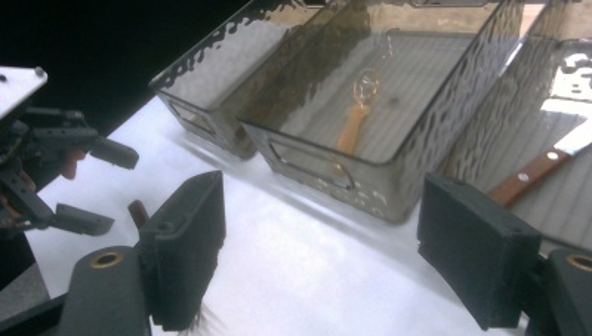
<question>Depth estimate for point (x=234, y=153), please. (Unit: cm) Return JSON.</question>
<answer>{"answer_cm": 36.4}</answer>
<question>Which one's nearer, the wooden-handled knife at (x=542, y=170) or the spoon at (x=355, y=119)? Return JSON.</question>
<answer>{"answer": "wooden-handled knife"}</answer>
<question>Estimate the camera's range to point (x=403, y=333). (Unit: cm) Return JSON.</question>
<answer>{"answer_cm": 20.2}</answer>
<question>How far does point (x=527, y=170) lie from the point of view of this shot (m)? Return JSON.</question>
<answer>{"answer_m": 0.227}</answer>
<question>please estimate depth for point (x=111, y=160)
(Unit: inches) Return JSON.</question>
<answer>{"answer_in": 12.4}</answer>
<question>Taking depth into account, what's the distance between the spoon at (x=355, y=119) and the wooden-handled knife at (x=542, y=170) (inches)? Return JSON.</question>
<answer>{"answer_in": 6.3}</answer>
